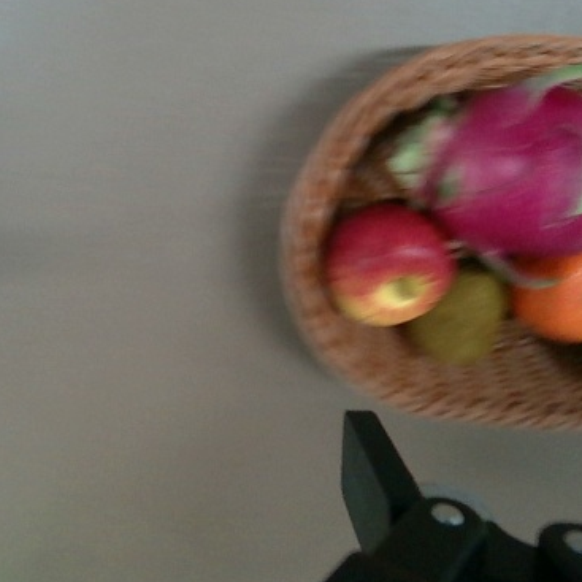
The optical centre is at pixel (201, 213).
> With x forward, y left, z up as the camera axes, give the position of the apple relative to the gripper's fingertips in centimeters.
(19.7, -12.1, 3.3)
